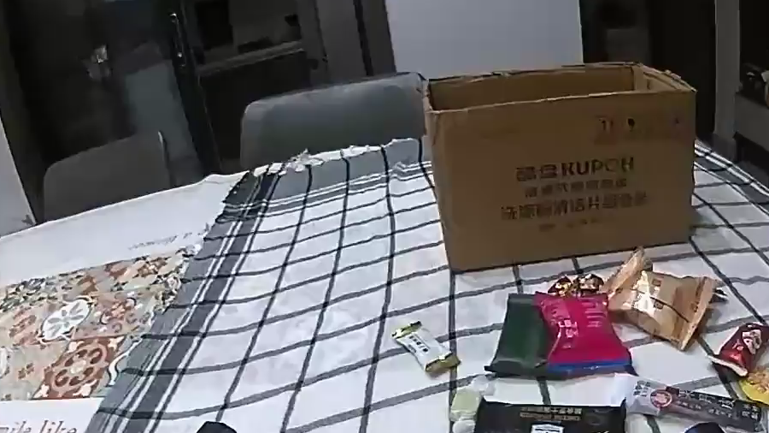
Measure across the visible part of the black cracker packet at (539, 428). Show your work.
Actual size ≈ 9.0 cm
Opposite edges: (475, 426), (625, 432)
Size in the image = sqrt((625 - 475)^2 + (432 - 426)^2) = 150 px
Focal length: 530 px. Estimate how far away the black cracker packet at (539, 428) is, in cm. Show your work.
Distance = focal length * actual size / size in the image = 530 * 9.0 / 150 = 31.8 cm
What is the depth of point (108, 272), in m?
0.601
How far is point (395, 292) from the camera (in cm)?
46.6
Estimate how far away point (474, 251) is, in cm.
46.7
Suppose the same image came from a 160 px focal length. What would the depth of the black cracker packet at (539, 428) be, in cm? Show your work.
Distance = focal length * actual size / size in the image = 160 * 9.0 / 150 = 9.6 cm
